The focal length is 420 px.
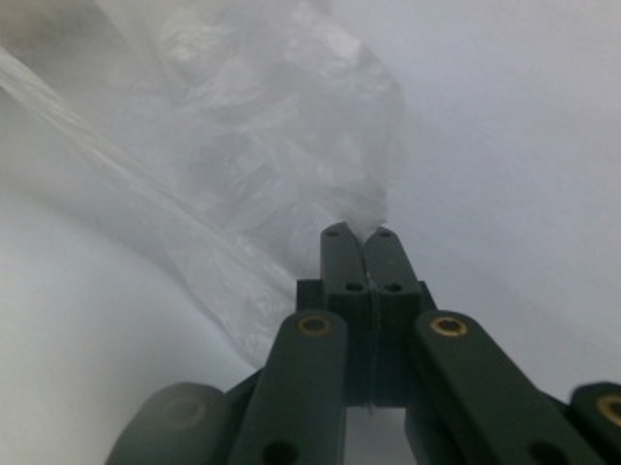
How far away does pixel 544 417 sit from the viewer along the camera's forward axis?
0.052 metres

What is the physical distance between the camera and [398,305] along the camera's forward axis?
7.9 centimetres

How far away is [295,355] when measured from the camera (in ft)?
0.207

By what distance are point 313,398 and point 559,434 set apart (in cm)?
3.0

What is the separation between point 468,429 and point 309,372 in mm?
22

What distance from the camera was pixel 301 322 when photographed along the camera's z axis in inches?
2.79

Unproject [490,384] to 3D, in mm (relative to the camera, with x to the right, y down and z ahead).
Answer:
(25, 21, 58)

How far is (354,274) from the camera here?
87 millimetres

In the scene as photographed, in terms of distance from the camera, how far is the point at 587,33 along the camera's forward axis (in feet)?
0.529

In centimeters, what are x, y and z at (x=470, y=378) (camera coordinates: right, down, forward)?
(2.3, 2.1, 5.9)

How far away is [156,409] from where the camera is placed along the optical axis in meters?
0.055

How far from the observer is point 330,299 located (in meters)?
0.081

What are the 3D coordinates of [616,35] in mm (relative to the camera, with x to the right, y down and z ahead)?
(118, -76, 159)

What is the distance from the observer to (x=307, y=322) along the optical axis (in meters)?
0.071
